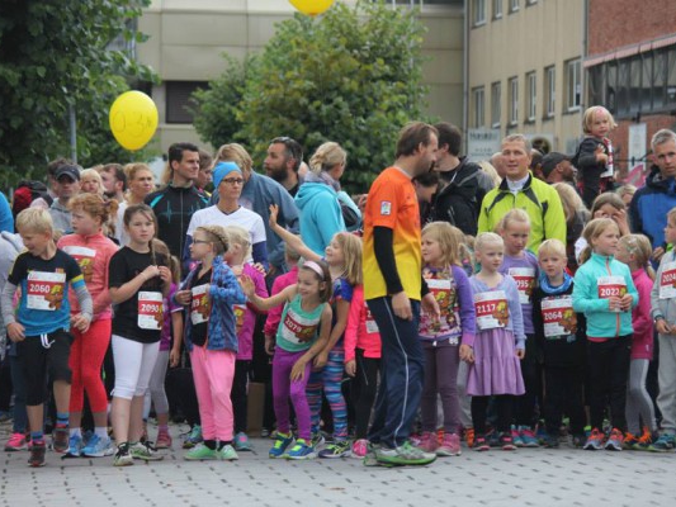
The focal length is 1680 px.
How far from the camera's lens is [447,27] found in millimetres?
60953

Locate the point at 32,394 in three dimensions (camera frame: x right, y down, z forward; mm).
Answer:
(-2120, 981, 11650)

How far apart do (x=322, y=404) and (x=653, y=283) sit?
8.87ft

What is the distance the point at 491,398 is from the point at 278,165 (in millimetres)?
2690

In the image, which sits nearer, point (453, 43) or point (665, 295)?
point (665, 295)

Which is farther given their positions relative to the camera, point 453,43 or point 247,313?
point 453,43

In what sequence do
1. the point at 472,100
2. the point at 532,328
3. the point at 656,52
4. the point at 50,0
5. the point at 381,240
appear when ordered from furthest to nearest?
the point at 472,100 → the point at 656,52 → the point at 50,0 → the point at 532,328 → the point at 381,240

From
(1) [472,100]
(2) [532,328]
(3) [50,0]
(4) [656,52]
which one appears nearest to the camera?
(2) [532,328]

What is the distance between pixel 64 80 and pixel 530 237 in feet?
29.3

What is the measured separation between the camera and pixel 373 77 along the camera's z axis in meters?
37.1

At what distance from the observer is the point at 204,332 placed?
38.6 feet

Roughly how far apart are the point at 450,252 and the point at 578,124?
116 ft

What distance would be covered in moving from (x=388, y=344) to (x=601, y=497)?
2028mm

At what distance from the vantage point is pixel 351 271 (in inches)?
473

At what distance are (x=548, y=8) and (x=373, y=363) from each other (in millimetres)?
38764

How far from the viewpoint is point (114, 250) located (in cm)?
1238

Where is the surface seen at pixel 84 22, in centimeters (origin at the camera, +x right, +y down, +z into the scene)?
(-304, -278, 2014)

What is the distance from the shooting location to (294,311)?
12.0m

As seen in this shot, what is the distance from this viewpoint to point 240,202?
44.3 feet

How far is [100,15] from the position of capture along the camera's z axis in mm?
20309

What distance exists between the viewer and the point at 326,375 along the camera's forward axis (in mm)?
11977

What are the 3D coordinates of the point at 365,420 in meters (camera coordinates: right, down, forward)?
(0.20, 1.17, 11.82)

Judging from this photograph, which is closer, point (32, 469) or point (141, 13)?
point (32, 469)
